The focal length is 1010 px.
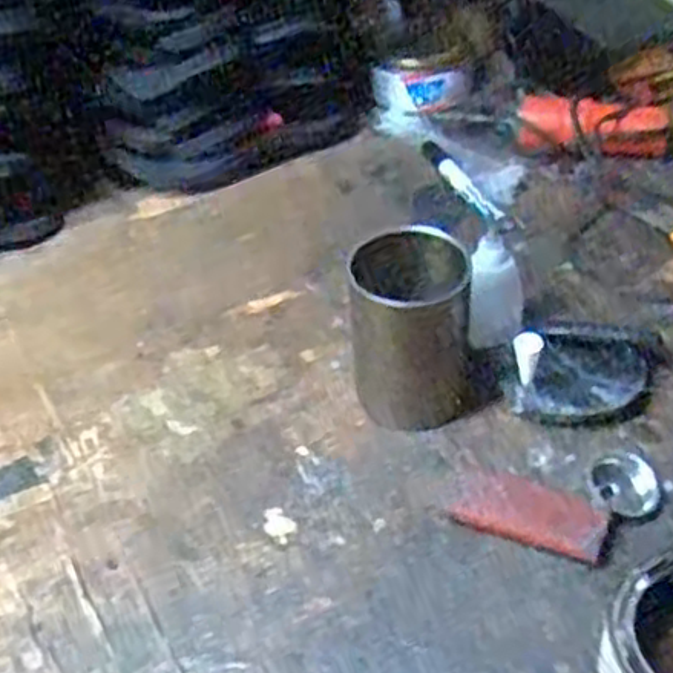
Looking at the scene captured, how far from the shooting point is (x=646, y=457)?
634 mm

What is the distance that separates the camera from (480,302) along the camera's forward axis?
67.6 cm

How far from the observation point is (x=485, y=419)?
678mm

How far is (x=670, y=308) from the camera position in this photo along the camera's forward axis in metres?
0.752

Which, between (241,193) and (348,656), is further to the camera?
(241,193)

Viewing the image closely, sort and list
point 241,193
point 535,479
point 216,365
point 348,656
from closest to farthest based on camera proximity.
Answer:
point 348,656 < point 535,479 < point 216,365 < point 241,193

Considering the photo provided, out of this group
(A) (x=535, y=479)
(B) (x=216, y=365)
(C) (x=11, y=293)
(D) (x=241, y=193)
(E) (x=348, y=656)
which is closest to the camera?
(E) (x=348, y=656)

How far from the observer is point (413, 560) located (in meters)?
0.590

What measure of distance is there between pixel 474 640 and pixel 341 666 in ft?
0.247

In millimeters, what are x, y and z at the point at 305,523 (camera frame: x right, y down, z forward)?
(-19, 115, 617)

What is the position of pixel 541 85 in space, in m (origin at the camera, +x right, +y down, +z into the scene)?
(0.198, -0.242, 0.980)

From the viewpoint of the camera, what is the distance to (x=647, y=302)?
763mm

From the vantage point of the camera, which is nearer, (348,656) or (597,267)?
(348,656)

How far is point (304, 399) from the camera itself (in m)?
0.699

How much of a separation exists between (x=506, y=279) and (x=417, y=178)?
228 millimetres

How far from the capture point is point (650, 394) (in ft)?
2.200

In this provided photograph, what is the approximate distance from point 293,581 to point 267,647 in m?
0.044

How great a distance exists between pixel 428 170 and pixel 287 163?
12.7cm

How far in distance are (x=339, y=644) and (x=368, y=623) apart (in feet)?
0.068

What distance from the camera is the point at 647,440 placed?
65.1cm

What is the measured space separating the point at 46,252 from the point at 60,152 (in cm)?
8.1

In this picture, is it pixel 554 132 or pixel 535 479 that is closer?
pixel 535 479

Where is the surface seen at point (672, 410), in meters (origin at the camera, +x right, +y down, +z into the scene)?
(0.225, 0.049, 0.666)
